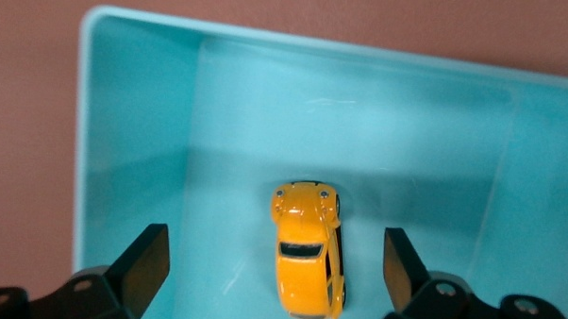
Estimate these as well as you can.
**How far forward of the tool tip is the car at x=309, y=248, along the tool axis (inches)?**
2.6 in in the pointing direction.

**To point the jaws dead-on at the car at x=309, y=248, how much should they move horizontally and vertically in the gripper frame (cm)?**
You'd move 1.6 cm to the right and 3.2 cm down.

